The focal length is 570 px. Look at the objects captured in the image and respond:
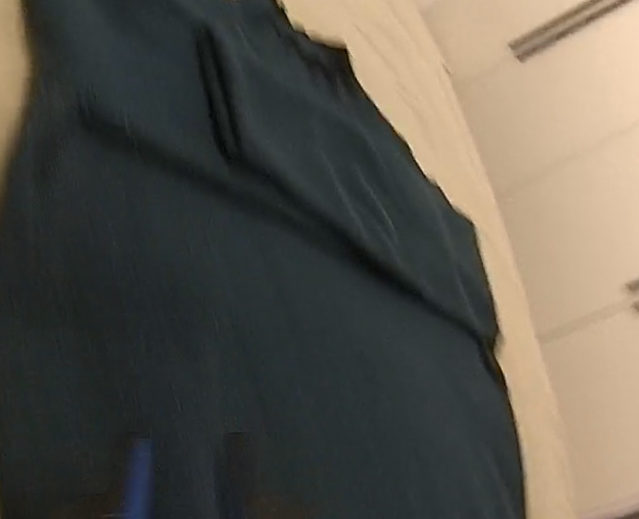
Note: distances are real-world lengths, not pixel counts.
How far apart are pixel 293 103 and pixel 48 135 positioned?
0.20m

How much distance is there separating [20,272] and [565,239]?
65.43 inches

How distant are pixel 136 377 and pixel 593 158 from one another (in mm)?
1747

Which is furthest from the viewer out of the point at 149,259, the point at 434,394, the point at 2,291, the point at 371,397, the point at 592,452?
the point at 592,452

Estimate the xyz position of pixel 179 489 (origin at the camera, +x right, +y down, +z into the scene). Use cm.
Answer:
(-4.0, 7.0, 15.9)

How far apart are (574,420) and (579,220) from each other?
567 mm

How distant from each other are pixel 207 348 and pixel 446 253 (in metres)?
0.33

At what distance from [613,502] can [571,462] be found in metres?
0.17

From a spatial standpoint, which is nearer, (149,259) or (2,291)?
(2,291)

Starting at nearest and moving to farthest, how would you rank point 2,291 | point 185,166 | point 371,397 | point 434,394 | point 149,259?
point 2,291 < point 149,259 < point 185,166 < point 371,397 < point 434,394

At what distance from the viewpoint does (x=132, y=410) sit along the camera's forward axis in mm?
160

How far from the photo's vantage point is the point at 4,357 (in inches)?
5.37

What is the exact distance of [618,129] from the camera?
158.7 centimetres

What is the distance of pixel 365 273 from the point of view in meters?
0.35

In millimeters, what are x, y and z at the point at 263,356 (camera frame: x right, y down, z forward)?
(-22, 40, 230)

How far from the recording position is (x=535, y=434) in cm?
61.1

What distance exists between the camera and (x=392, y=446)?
293 mm

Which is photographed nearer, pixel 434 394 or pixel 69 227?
pixel 69 227

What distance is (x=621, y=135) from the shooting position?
1573 millimetres

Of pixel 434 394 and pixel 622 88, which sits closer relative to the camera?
pixel 434 394

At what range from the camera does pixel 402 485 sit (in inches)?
11.35

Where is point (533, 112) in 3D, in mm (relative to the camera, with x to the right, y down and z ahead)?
(734, -489, 1780)

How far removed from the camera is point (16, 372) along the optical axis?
13.7cm
